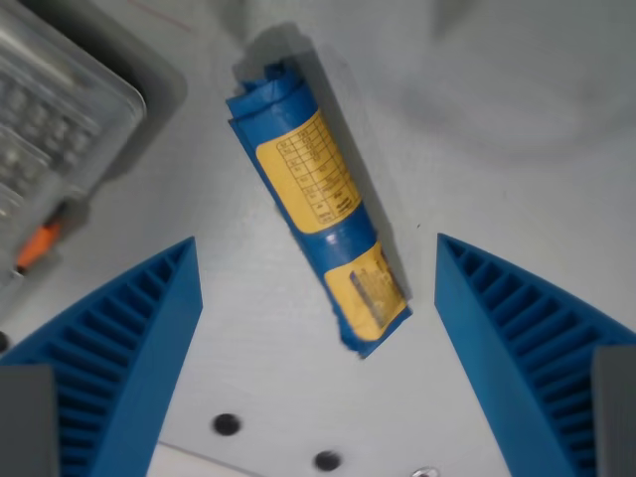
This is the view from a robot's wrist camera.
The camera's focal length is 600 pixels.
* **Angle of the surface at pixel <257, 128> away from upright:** 63 deg
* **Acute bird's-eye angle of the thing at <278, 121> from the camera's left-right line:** 66 deg
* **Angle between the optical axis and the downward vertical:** 25 deg
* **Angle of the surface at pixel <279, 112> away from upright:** 84 deg
